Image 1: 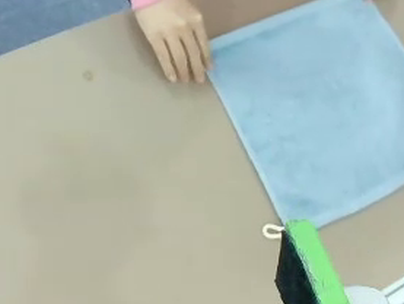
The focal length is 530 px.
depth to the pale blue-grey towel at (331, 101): 83.2 cm.
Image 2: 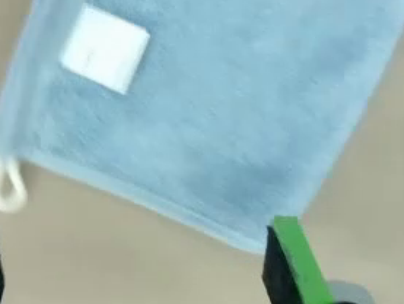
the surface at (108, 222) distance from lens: 28.5 cm.
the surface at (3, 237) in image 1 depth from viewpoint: 72.7 cm.
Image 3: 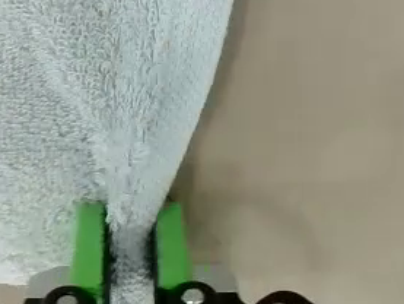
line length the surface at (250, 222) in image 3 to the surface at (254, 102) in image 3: 3.9 cm.
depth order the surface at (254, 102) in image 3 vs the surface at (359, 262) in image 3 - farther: The surface at (359, 262) in image 3.
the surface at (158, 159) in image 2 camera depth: 27.4 cm.
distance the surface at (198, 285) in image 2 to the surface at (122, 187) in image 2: 8.1 cm.
